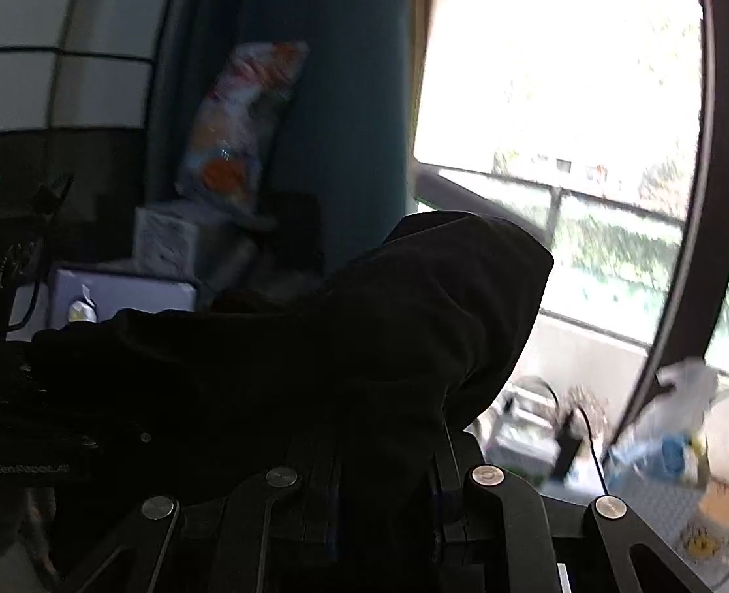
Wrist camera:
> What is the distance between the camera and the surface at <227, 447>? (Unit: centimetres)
13.1
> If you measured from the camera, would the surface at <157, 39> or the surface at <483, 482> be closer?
surface at <483, 482>
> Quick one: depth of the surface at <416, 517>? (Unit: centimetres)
8.2
